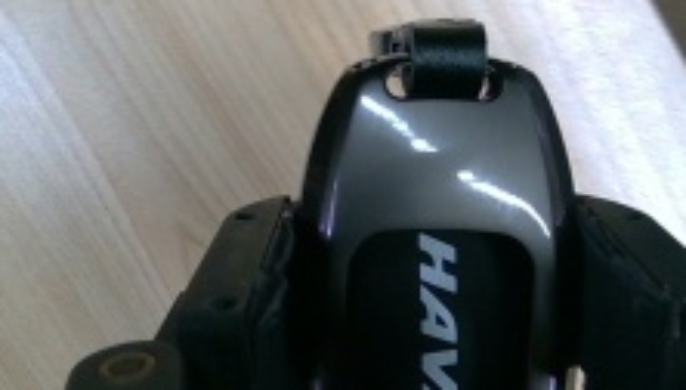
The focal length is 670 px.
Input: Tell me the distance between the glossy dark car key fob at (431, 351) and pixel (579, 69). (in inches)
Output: about 5.3 in
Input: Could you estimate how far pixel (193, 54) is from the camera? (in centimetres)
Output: about 19.7 cm
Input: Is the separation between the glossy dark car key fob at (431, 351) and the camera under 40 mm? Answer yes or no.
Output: no
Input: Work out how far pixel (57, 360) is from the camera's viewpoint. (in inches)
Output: about 8.6 in
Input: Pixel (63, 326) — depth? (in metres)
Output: about 0.215 m
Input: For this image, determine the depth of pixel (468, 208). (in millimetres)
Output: about 80 mm
